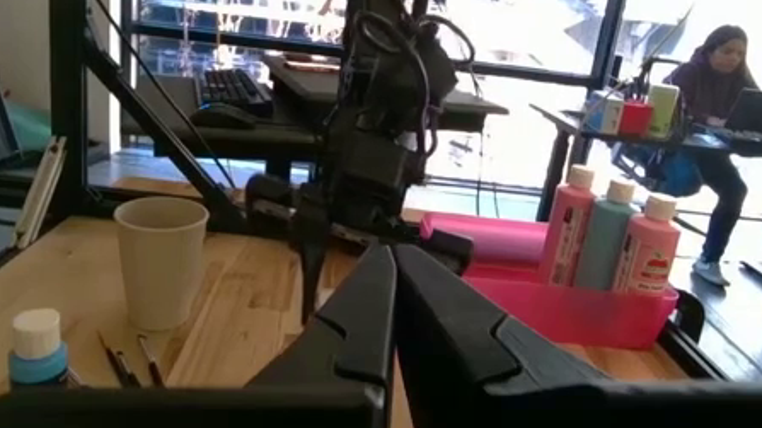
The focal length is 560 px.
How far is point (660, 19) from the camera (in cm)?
345.4
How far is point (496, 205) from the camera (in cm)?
336.4
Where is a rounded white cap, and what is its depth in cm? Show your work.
Location: (36, 324)
Endpoints: (35, 311), (38, 358)
Size in the image = √((38 - 35)² + (358 - 311)²) = 47 px
Actual size ≈ 2.9 cm
Depth = focal length × actual size / size in the image = 560 × 2.9 / 47 = 34.6 cm
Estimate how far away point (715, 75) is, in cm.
256.3
